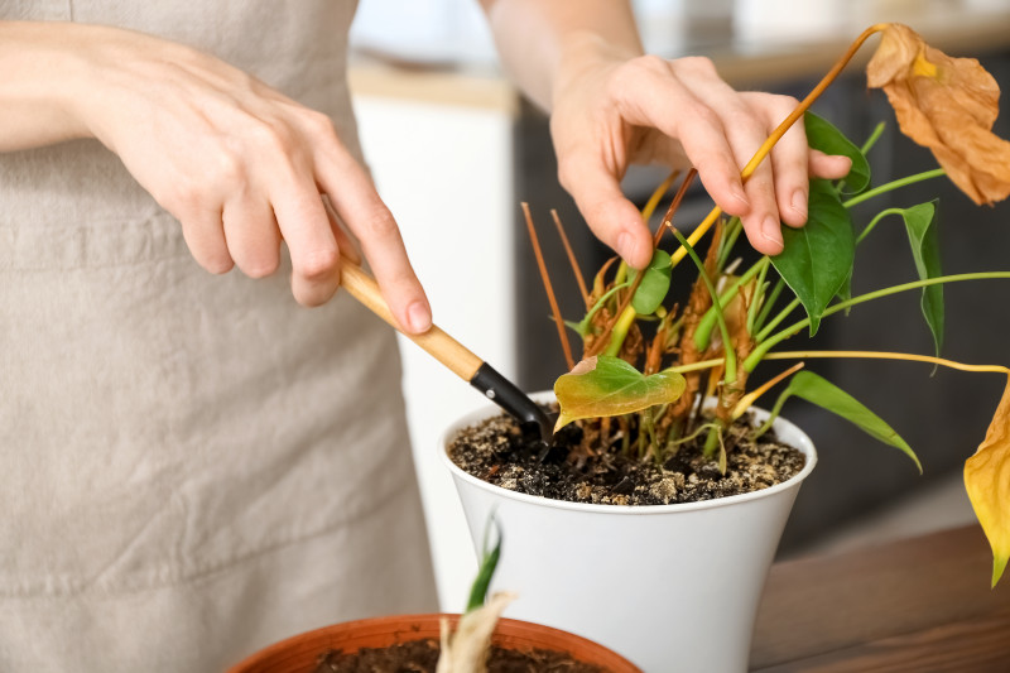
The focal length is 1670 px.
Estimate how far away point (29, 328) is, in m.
0.924
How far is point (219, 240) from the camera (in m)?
0.747
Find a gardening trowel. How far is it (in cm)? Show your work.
Location: (451, 354)
Edge pixels: (340, 270), (552, 429)
Apparent size = √((552 − 340)² + (429 − 270)²) = 265 px
Actual size ≈ 11.9 cm
Depth = focal length × actual size ÷ apparent size = 1670 × 11.9 ÷ 265 = 75.0 cm
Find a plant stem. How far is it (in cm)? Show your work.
Location: (780, 133)
Edge pixels: (672, 264), (876, 24)
Apparent size = √((876 − 672)² + (264 − 24)²) = 315 px
Actual size ≈ 13.7 cm
Depth = focal length × actual size ÷ apparent size = 1670 × 13.7 ÷ 315 = 72.6 cm
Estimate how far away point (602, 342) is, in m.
0.765
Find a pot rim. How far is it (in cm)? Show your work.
Location: (422, 631)
Edge pixels: (229, 669), (630, 662)
Apparent size = √((630 − 229)² + (669 − 662)²) = 401 px
Actual size ≈ 15.6 cm
Depth = focal length × actual size ÷ apparent size = 1670 × 15.6 ÷ 401 = 65.0 cm
